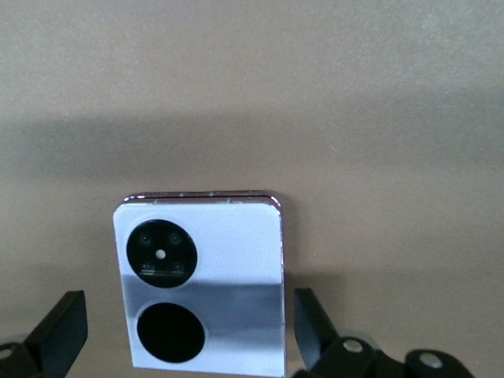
the pale lavender phone near <221, 258> left/right of gripper	right
the pale lavender phone near <221, 258> vert. offset from the tool axis, wrist cam (centimetres)	up: 2.4
